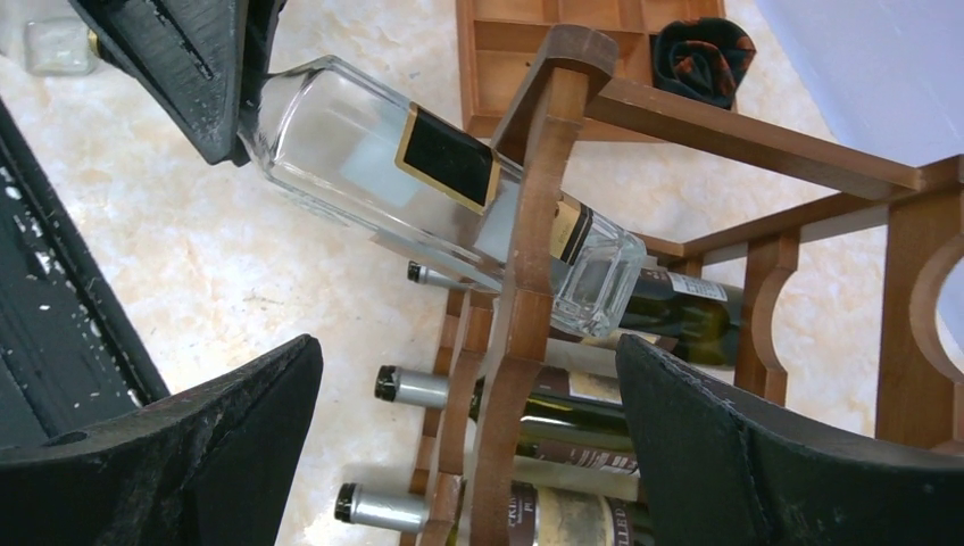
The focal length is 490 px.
Q: Quick one: is the black round cap located at [387, 387] leftward of the tool tip? Write 1 for yes and 0 for no.
A: 1
Q: left or right of the gripper, the wine rack located at [908, 198]? Answer in a sentence.
A: I'm going with right.
Q: Determine the left-right offset of the bottle located at [573, 432] from the fingertips. No need to be exact. Answer in a sentence.
A: That's 3 in right.
